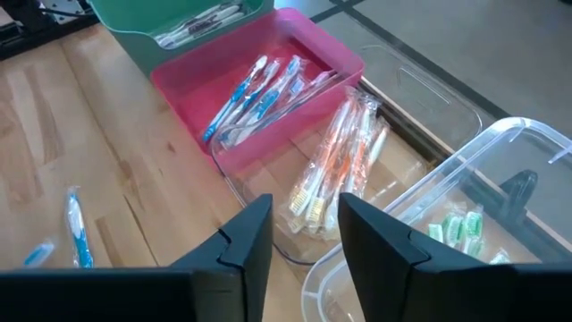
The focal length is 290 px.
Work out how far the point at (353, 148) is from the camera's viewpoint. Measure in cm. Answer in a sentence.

From the viewpoint of this photo, the point at (353, 148) is 36.4 centimeters away.

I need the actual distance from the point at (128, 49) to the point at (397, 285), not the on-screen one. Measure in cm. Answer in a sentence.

The real-world distance between the point at (128, 49) and the point at (397, 285) is approximately 46.6 centimeters.

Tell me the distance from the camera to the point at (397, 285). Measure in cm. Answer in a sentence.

The point at (397, 285) appears at a camera distance of 6.6 centimeters.

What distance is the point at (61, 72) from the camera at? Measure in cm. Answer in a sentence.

From the viewpoint of this photo, the point at (61, 72) is 51.2 centimeters away.

